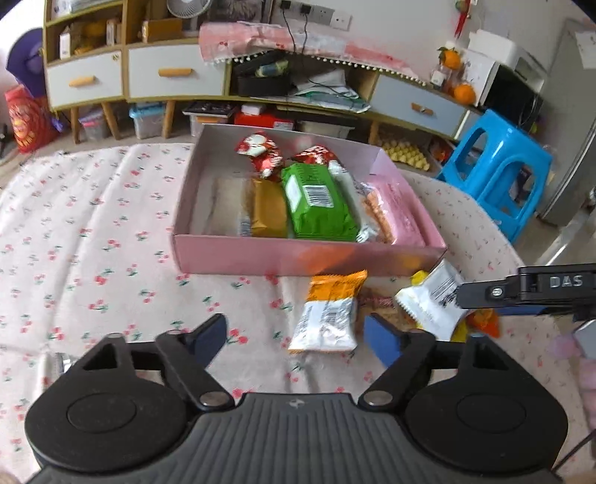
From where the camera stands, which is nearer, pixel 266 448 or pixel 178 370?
pixel 266 448

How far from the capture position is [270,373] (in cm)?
17.7

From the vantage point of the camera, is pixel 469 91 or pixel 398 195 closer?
pixel 398 195

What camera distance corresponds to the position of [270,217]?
0.250 m

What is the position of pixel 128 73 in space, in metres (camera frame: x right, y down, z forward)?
(-0.580, -0.626, 0.681)

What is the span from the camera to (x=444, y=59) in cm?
86.1

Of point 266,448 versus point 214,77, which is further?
point 214,77

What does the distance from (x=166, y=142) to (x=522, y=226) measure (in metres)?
1.415

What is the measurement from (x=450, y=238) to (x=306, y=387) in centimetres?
28.0

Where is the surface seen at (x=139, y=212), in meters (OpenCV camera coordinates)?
(-0.157, -0.042, 0.247)

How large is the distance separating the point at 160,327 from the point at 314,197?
0.165 metres

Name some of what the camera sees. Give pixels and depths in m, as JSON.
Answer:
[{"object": "pink box", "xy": [309, 261], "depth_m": 0.225}, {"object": "orange-and-white packet", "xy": [327, 312], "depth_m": 0.194}, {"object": "green packet", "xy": [317, 200], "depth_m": 0.238}, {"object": "gold packet", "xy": [268, 212], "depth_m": 0.255}, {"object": "cherry-print tabletop", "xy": [94, 232], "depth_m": 0.219}, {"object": "pink packet", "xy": [399, 212], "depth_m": 0.258}]

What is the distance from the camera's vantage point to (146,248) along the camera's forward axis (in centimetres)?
22.1

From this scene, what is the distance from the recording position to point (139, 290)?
19.4 centimetres

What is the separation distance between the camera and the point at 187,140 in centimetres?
95.3

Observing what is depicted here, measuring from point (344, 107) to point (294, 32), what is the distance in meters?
0.336

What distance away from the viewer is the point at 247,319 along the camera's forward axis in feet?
0.658

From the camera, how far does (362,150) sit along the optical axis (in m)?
0.359
